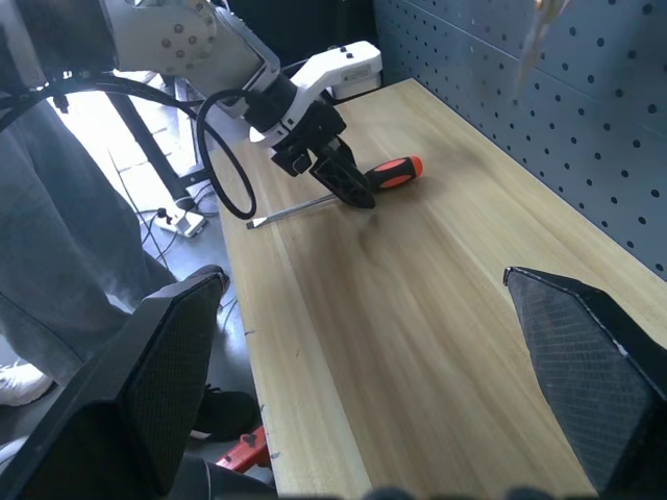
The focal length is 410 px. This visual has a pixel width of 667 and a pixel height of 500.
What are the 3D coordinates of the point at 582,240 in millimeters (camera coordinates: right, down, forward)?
(197, -8, 317)

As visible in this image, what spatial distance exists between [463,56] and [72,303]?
761 millimetres

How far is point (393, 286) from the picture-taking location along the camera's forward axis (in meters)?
0.326

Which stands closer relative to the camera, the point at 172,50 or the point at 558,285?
the point at 558,285

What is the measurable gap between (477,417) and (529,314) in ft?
0.587

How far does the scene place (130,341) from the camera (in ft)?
0.228

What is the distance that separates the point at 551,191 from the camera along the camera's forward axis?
1.187 ft

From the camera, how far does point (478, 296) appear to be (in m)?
0.304

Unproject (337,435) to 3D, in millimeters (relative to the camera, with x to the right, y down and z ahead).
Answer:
(6, 118, 260)

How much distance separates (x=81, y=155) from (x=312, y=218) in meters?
0.627

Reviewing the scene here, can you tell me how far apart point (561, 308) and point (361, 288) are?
25.3 centimetres

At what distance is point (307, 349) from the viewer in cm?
30.6

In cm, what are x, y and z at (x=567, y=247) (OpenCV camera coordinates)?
(18.5, -0.2, 31.5)

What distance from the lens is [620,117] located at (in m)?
0.271

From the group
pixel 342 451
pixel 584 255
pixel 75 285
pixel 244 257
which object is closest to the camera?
pixel 342 451

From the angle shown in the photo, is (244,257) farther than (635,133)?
Yes

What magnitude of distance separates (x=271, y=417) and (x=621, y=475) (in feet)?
0.799

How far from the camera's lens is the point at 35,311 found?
0.718m

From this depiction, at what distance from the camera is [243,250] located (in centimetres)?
40.0

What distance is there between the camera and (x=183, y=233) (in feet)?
4.263

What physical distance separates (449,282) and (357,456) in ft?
0.471

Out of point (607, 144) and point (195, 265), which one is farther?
point (195, 265)

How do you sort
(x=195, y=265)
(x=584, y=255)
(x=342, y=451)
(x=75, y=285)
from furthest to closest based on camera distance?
(x=195, y=265), (x=75, y=285), (x=584, y=255), (x=342, y=451)
